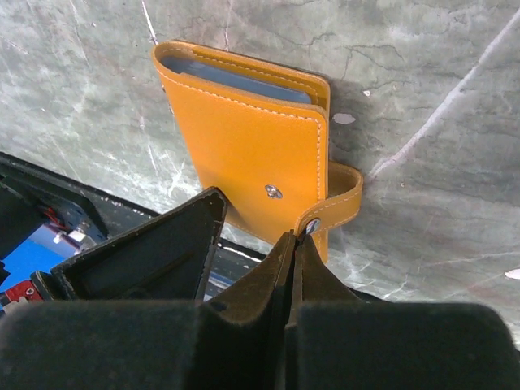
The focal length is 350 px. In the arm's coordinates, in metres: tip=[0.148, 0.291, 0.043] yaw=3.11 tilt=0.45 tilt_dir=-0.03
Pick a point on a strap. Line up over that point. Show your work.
Strap: at (335, 210)
Going straight down, the gripper lands at: (311, 214)
Offset right in the picture ≈ 0.012 m
Offset up in the picture ≈ 0.011 m
Picture right, in the arm's axes = (cos(yaw), sin(yaw)) = (cos(3.11), sin(3.11)) = (-1.000, 0.032)
Picture up, in the arm's axes = (-sin(yaw), cos(yaw)) = (-0.032, -1.000)
Move = offset right × picture right + offset up × picture up = 0.012 × (-1.000, 0.032) + 0.011 × (-0.032, -1.000) = (-0.012, -0.011) m
Goal = tip + move = (0.148, 0.291) + (-0.012, -0.011) = (0.136, 0.280) m
Distance to move = √((-0.012)² + (-0.011)²) = 0.016 m
Lined up to begin with (within 0.02 m)? 0.016 < 0.02, so yes
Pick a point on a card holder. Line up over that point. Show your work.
Card holder: at (254, 134)
Going straight down, the gripper lands at: (311, 214)
Offset right in the picture ≈ -0.024 m
Offset up in the picture ≈ 0.037 m
Picture right, in the arm's axes = (cos(yaw), sin(yaw)) = (cos(3.11), sin(3.11)) = (-1.000, 0.032)
Picture up, in the arm's axes = (-sin(yaw), cos(yaw)) = (-0.032, -1.000)
Move = offset right × picture right + offset up × picture up = -0.024 × (-1.000, 0.032) + 0.037 × (-0.032, -1.000) = (0.023, -0.038) m
Goal = tip + move = (0.148, 0.291) + (0.023, -0.038) = (0.171, 0.253) m
Distance to move = √(0.023² + (-0.038)²) = 0.044 m
Lined up to begin with (within 0.02 m)? 0.044 ≥ 0.02, so no
